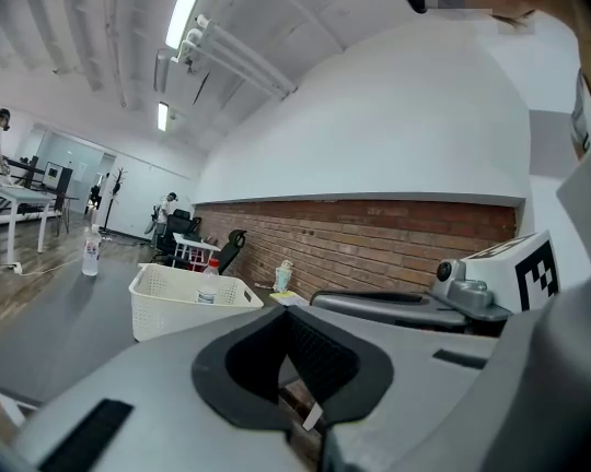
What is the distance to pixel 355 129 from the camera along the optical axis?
2.888 ft

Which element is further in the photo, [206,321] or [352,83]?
[352,83]

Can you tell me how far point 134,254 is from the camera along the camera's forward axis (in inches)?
98.85

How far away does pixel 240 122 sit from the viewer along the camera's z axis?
2.771 metres

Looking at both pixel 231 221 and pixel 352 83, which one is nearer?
pixel 352 83

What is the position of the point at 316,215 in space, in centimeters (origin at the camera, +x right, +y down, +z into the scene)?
(15.0, -14.1, 114.8)

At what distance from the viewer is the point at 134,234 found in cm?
339.7

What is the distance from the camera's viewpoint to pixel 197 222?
3.363 m

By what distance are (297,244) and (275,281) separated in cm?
35.3

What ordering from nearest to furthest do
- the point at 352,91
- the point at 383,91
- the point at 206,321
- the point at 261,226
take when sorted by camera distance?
the point at 206,321, the point at 383,91, the point at 352,91, the point at 261,226

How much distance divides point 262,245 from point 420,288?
4.070 feet

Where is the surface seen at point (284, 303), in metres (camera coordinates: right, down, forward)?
(-0.061, 0.377, 0.895)

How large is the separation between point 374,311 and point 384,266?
0.788m

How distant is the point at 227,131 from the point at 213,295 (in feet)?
12.899

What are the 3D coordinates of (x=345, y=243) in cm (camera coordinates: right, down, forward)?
(29.1, 4.3, 95.8)

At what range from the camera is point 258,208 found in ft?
5.600

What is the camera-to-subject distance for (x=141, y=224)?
3.512 meters

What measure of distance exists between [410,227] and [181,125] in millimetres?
5041

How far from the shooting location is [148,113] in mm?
2801

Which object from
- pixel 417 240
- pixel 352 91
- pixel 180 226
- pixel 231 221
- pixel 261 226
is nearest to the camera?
pixel 417 240

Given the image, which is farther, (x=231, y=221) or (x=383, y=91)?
(x=231, y=221)

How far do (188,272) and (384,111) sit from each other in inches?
49.63

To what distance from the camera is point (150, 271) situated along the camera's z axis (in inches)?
17.81
